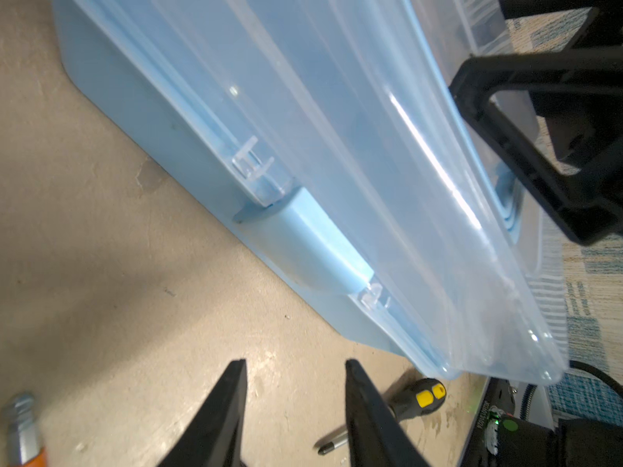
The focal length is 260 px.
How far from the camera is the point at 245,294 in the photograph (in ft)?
0.535

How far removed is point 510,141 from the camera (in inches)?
4.09

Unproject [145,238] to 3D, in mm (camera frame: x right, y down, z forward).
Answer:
(-86, 2, 129)

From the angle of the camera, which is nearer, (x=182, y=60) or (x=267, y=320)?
(x=182, y=60)

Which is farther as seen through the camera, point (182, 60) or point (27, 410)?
point (27, 410)

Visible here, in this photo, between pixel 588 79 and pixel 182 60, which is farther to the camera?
pixel 588 79

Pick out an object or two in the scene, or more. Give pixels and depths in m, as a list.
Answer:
- black-and-yellow screwdriver (420,396): 0.247 m

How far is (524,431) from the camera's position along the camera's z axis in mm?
335

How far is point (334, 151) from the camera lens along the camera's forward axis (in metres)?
0.075

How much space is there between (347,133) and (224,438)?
3.27 inches

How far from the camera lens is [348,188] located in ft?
0.268

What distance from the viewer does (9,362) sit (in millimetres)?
94

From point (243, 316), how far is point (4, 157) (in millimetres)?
131

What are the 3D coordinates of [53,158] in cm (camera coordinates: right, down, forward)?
(-11.5, -3.1, 10.7)

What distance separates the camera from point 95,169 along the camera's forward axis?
0.117m

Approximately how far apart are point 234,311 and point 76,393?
7.6 centimetres

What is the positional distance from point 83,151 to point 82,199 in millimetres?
21

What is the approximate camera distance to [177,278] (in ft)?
0.451
